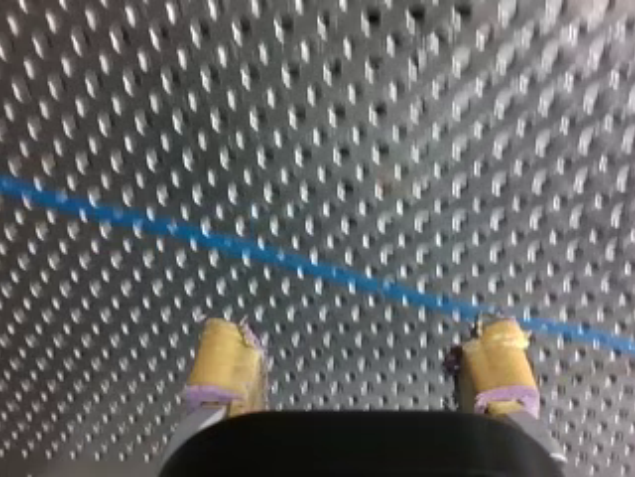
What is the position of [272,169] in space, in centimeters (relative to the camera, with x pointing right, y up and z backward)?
(-2.3, 3.6, -31.4)

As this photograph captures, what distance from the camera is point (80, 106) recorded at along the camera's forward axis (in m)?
0.314

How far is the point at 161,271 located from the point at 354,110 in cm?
15.4

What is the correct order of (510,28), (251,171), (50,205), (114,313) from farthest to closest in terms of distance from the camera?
1. (114,313)
2. (50,205)
3. (251,171)
4. (510,28)

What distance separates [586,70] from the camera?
26.3 cm

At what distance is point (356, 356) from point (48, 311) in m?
0.199

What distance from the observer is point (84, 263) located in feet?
1.211

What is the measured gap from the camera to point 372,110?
28.7 centimetres

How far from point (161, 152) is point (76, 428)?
0.242 metres

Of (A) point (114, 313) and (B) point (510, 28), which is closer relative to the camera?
(B) point (510, 28)

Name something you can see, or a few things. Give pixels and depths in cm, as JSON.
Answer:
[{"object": "table", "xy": [530, 120], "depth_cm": 27.8}]

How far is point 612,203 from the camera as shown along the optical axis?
0.293 meters

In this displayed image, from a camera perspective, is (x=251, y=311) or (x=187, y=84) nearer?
(x=187, y=84)

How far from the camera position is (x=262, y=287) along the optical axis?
0.355 metres

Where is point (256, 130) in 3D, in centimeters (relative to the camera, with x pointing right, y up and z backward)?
(-3.0, 5.4, -30.4)

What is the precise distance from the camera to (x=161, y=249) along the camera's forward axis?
0.354m

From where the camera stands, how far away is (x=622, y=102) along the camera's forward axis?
0.877 feet

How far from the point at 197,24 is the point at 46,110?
0.320 ft
